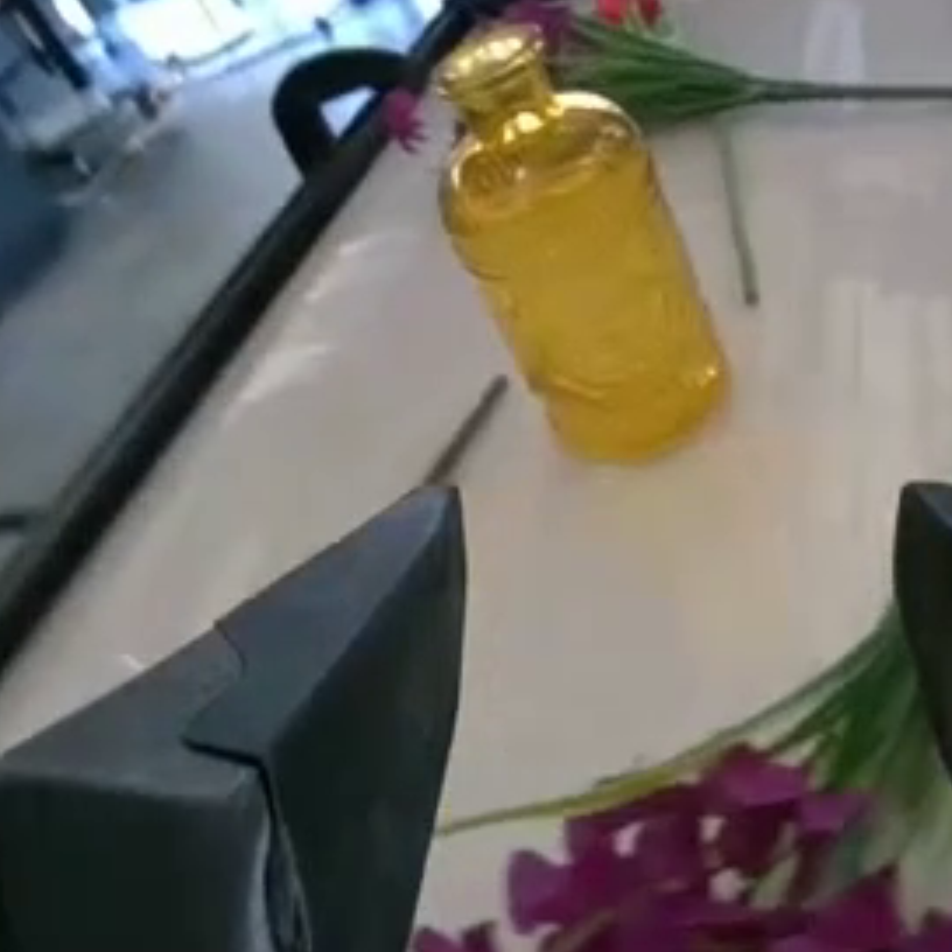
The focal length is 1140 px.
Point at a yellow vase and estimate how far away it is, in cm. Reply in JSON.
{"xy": [551, 197], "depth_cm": 31.6}
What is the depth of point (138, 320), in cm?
285.5
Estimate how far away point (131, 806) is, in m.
0.045
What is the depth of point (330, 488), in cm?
41.7
